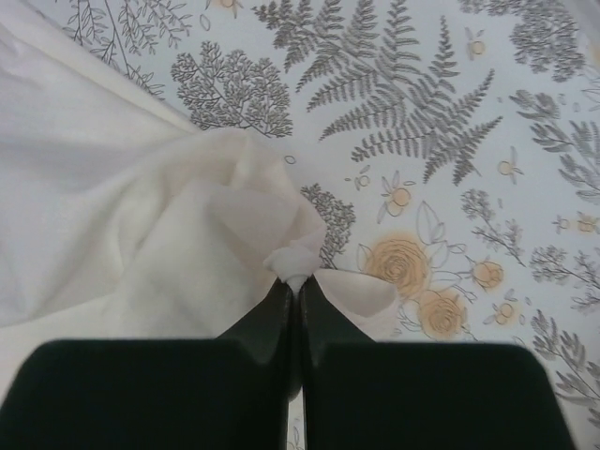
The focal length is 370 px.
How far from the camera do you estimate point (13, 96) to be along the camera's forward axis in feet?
0.656

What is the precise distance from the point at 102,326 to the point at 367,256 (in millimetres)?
156

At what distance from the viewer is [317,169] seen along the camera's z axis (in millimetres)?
215

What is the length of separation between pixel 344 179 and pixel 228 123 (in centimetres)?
7.4

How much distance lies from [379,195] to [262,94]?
0.089 metres

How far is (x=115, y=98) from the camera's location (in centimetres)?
20.3

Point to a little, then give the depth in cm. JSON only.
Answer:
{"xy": [298, 278], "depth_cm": 13.1}

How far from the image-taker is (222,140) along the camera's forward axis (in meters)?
0.195

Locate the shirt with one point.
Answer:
(141, 244)

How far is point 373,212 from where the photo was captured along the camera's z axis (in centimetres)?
21.8

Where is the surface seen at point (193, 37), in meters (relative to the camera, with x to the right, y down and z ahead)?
(-0.060, -0.109, 0.207)

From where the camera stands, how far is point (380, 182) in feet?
0.714

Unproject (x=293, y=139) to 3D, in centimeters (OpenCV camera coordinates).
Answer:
(-0.4, -5.2, 21.3)

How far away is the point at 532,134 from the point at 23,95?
0.965 ft

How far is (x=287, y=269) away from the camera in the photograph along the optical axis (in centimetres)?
13.5

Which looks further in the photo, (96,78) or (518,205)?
(518,205)

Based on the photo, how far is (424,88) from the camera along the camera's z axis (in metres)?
0.216
